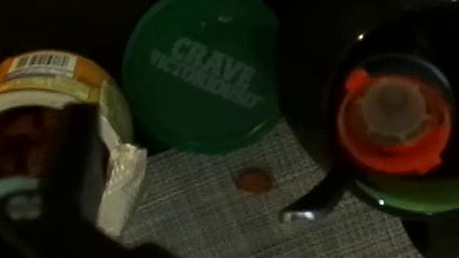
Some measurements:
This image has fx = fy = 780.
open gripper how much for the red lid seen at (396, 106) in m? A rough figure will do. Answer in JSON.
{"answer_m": 0.04}
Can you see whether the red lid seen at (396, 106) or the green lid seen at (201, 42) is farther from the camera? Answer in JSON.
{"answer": "green lid"}
